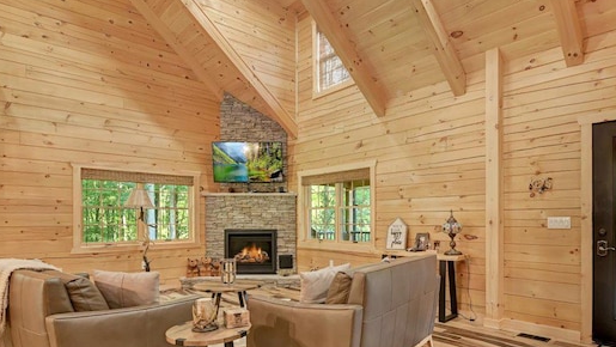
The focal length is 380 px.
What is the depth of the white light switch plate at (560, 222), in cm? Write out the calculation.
Opposite edges: (546, 222), (571, 222)
Real size ≈ 24.7 cm
Size in pixels = 571 − 546 = 25 px
Depth = focal length × real size / size in pixels = 380 × 24.7 / 25 = 375.4 cm
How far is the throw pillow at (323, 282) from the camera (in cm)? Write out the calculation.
Opposite edges: (299, 278), (350, 266)
Real size ≈ 35.2 cm
Size in pixels = √((350 − 299)² + (278 − 266)²) = 52 px
Depth = focal length × real size / size in pixels = 380 × 35.2 / 52 = 257.2 cm
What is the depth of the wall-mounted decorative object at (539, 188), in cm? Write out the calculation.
Opposite edges: (528, 187), (552, 187)
Real size ≈ 25.0 cm
Size in pixels = 552 − 528 = 24 px
Depth = focal length × real size / size in pixels = 380 × 25.0 / 24 = 395.8 cm
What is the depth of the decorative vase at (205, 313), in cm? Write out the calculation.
Opposite edges: (205, 297), (205, 332)
Real size ≈ 19.4 cm
Size in pixels = 332 − 297 = 35 px
Depth = focal length × real size / size in pixels = 380 × 19.4 / 35 = 210.6 cm
